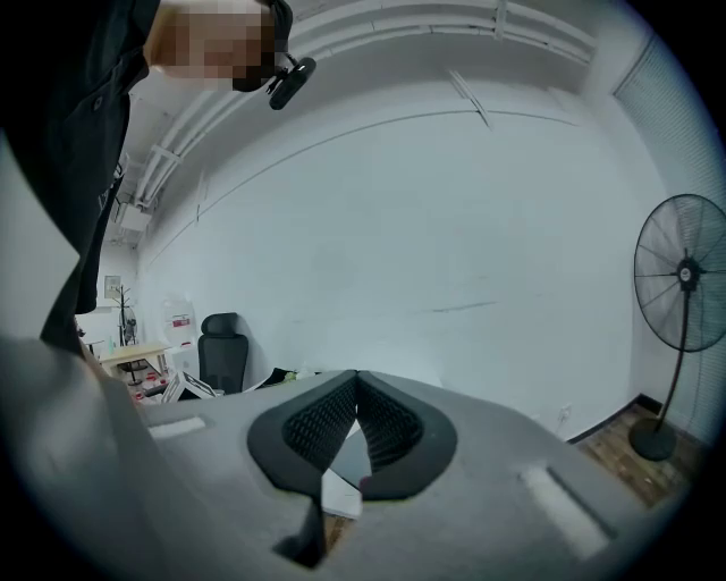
farther of the point at [396, 291] and the point at [320, 159]: the point at [320, 159]
lens-to-point at [362, 259] distance: 81.6 cm
how much farther the point at [217, 320] is than the point at [337, 337]: 19.6 cm
depth at the point at [456, 379]: 66.9 cm
